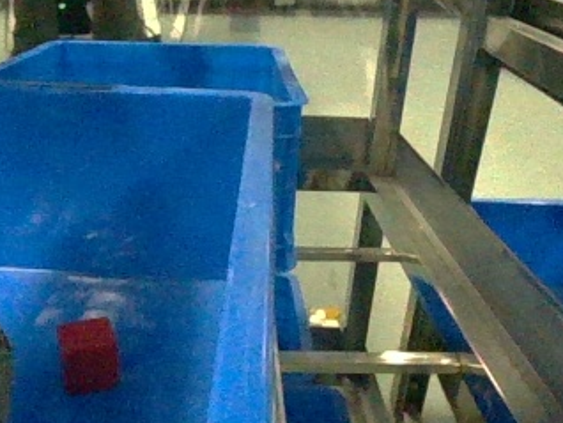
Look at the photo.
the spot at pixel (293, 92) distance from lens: 0.70 meters
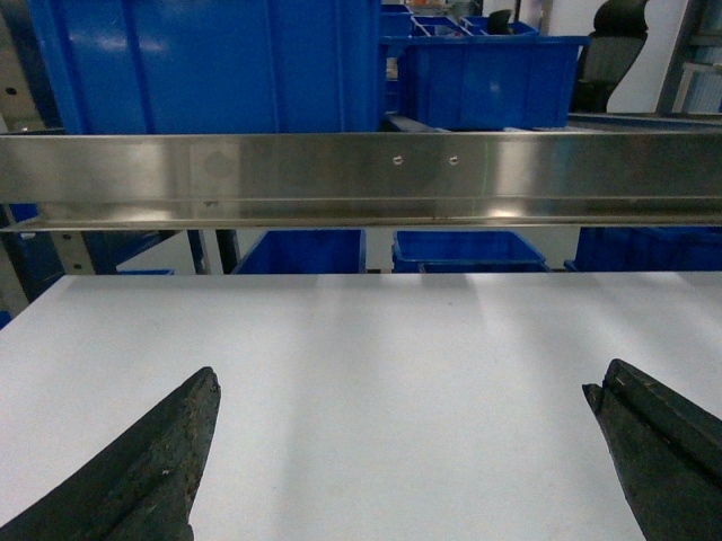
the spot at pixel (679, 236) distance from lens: 0.82 meters
